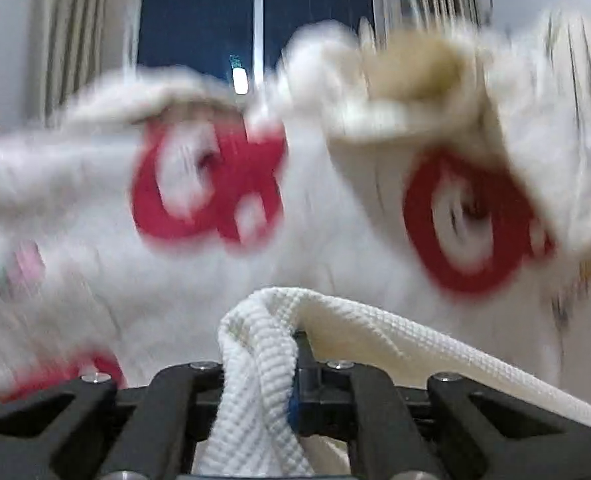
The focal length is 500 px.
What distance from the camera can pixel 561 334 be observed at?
2.044ft

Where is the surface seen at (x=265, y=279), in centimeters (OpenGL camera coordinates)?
(-3.6, -4.7, -59.4)

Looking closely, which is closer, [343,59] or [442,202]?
[442,202]

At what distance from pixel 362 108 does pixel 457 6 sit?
2315 millimetres

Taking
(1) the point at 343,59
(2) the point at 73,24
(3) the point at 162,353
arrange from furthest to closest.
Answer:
(2) the point at 73,24 → (1) the point at 343,59 → (3) the point at 162,353

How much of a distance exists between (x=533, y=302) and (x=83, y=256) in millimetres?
600

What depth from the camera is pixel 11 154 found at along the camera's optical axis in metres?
0.614

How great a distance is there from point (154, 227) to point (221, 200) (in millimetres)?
90

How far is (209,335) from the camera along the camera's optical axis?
0.571 metres

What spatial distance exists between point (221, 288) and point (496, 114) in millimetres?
431

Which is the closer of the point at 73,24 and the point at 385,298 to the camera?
the point at 385,298

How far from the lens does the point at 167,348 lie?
56.4cm

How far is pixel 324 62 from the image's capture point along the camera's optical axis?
85.0cm

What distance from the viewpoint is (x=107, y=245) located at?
0.587 m

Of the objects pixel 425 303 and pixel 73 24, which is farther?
pixel 73 24

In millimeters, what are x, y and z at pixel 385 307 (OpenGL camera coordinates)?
(112, -83, -605)

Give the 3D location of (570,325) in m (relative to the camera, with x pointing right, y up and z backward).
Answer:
(0.397, -0.119, -0.626)

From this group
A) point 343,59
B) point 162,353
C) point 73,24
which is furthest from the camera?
point 73,24

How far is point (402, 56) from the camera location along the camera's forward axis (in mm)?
674

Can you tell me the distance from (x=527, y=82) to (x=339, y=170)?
1.009 feet

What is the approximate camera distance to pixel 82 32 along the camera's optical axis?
7.341ft

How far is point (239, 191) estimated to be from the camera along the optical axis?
24.50 inches

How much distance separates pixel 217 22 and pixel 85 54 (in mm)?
751
